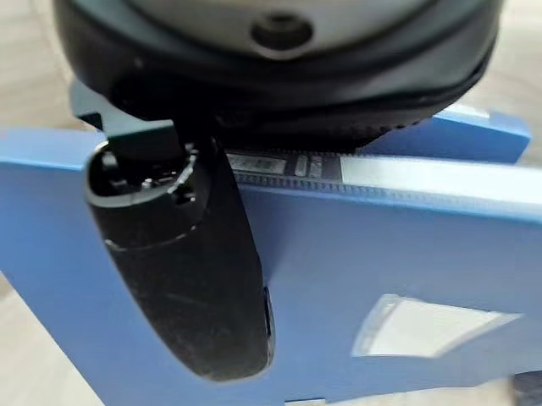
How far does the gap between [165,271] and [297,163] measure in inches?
2.02

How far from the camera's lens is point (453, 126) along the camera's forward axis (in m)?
0.12

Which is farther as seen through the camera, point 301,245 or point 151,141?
point 301,245

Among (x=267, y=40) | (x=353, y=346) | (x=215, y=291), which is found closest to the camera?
(x=267, y=40)

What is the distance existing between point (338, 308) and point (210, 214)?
0.09 metres

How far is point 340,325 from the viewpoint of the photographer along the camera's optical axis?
12.8 centimetres

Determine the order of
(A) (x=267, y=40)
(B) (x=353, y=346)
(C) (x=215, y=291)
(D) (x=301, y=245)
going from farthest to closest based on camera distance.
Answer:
(B) (x=353, y=346), (D) (x=301, y=245), (C) (x=215, y=291), (A) (x=267, y=40)

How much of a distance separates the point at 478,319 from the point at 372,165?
0.11 metres

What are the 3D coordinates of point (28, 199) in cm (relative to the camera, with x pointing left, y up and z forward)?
(9.2, 0.5, 9.9)

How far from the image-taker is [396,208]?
87 millimetres

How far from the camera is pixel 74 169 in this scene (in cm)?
9.0

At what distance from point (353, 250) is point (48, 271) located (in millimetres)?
135

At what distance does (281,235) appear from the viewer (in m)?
0.09

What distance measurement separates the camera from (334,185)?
84mm

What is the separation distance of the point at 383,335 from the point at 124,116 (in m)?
0.15

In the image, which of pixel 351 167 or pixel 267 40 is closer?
pixel 267 40

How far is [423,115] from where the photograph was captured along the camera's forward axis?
71mm

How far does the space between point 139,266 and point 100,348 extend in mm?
127

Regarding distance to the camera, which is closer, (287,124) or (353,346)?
(287,124)

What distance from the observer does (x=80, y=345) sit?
147 millimetres

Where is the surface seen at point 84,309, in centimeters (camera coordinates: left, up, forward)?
(9.3, -4.9, 13.0)

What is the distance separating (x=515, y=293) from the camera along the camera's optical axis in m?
0.11

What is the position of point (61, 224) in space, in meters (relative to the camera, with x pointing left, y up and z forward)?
(0.082, -0.005, 0.102)
